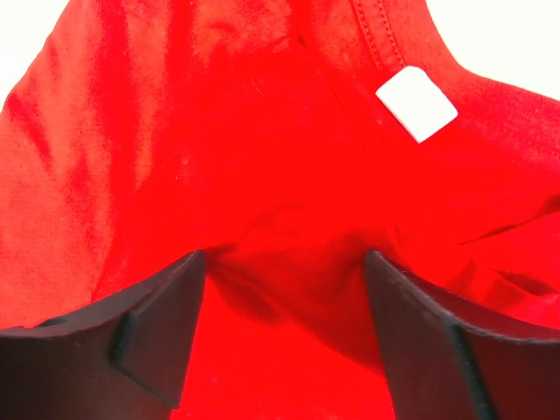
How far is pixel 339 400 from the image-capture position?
0.514ft

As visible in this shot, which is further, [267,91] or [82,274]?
[82,274]

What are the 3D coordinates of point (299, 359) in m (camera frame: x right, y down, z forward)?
(0.006, 0.066, 0.157)

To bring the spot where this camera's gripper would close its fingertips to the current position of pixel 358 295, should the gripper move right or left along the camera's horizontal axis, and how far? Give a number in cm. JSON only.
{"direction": "right", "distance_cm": 3.2}

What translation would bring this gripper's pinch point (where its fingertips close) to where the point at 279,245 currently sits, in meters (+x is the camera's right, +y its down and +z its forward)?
(-0.002, -0.005, -0.004)

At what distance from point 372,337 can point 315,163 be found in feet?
0.256

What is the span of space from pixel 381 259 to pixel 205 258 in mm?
75

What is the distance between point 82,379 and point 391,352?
0.291ft

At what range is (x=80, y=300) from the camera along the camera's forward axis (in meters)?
0.168

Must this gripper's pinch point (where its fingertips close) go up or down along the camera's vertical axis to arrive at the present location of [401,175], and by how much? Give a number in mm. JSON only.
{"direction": "up", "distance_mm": 34}

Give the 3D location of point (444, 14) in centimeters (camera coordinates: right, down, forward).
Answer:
(6.2, -7.8, 13.3)

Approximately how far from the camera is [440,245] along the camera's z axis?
0.145 m

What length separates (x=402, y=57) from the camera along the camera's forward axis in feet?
0.439

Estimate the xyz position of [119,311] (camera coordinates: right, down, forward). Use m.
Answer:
(-0.040, 0.023, 0.081)

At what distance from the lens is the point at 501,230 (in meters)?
0.140

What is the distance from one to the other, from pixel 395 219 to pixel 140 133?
0.116 metres

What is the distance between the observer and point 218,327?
0.514 ft

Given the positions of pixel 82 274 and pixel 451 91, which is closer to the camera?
pixel 451 91

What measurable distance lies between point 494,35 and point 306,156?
87 millimetres

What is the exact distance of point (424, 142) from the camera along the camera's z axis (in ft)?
0.453

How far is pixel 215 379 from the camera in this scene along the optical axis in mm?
161

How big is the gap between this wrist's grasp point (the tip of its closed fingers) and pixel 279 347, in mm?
44

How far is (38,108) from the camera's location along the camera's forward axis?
0.493ft

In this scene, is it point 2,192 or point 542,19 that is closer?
point 542,19

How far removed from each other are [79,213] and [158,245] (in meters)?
0.041
